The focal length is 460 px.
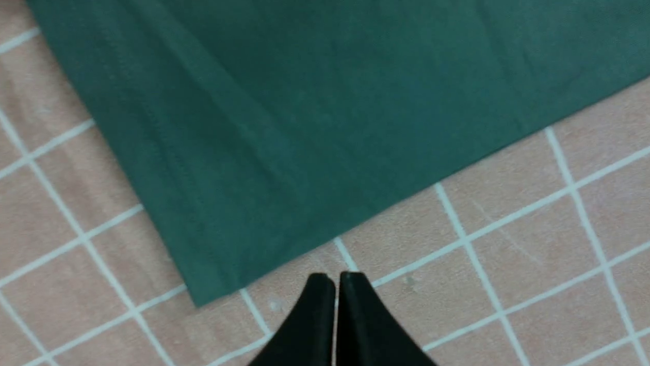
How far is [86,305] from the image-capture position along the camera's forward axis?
0.209 metres

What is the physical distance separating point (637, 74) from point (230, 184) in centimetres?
17.1

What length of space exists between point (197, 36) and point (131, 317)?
0.127 metres

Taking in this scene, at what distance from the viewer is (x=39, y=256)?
8.03 inches

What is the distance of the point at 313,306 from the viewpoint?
9.5 centimetres

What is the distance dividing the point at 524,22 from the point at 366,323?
0.486 feet

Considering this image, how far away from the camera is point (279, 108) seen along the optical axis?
7.47 inches

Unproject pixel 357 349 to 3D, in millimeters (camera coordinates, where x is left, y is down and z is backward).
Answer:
(-6, 29, -80)

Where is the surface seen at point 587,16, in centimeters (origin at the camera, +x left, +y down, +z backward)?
(-10.3, -6.5, -18.3)

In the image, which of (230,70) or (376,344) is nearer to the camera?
(376,344)

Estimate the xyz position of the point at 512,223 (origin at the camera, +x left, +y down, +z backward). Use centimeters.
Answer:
(-8.1, 1.8, -20.2)

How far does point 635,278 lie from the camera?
208mm

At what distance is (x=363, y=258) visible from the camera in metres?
0.205

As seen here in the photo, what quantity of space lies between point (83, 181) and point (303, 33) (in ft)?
0.361

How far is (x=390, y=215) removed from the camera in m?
0.202

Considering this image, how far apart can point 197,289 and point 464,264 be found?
0.118m

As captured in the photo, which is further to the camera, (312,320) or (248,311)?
(248,311)

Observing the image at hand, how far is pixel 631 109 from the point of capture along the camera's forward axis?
7.57 inches

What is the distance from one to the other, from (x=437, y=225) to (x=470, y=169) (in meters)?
0.028

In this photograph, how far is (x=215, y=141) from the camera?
19.2 cm

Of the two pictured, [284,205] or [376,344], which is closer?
[376,344]
